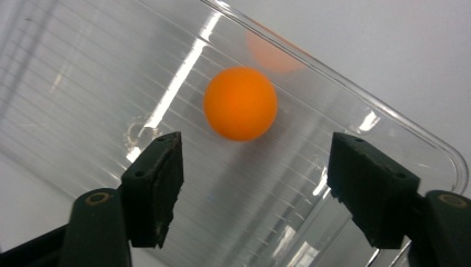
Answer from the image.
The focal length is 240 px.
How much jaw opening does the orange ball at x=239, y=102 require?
about 40 millimeters
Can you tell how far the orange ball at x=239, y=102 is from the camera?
about 122 millimeters
